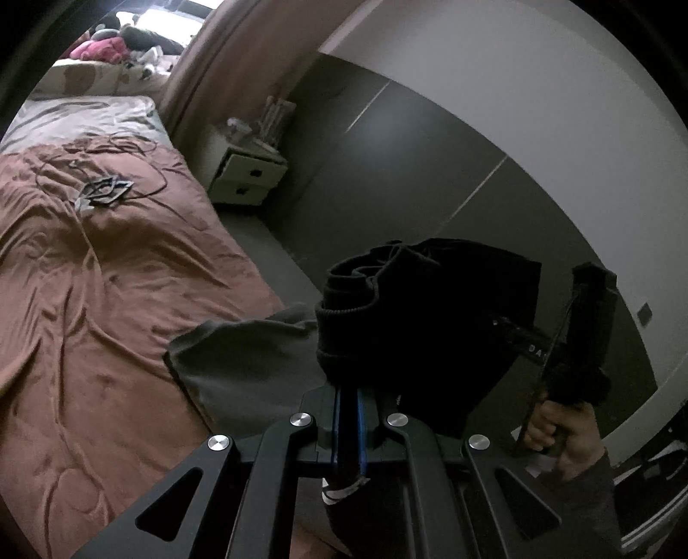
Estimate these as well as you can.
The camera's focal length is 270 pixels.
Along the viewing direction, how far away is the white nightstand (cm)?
about 114.4 cm
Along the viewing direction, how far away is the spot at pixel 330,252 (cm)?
about 133.5 cm
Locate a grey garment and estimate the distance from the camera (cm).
240,365, 30.8 cm
